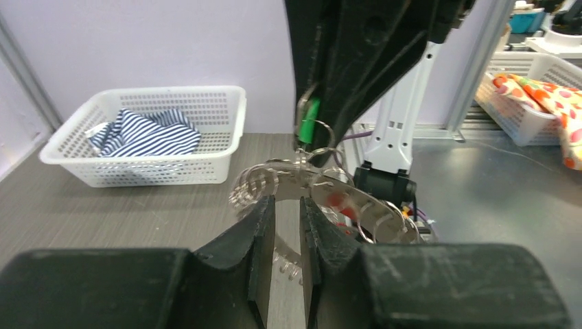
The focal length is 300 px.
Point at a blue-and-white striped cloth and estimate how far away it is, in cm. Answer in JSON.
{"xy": [150, 133], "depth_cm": 64.7}
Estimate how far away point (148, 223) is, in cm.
52.8
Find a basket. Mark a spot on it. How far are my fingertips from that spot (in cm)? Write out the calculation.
Where the fingertips would meet: at (285, 202), depth ~ 14.9 cm
Basket: at (213, 105), depth ~ 71.0 cm
Forward = object depth - fingertip depth = 71.0 - 14.9 = 56.1 cm
Right of the fingertips ~ -18.4 cm
Down from the fingertips ~ -16.3 cm
Distance = sqrt(forward**2 + right**2 + down**2) = sqrt(56.1**2 + (-18.4)**2 + (-16.3)**2) = 61.2 cm
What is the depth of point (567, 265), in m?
0.46
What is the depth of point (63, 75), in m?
0.69
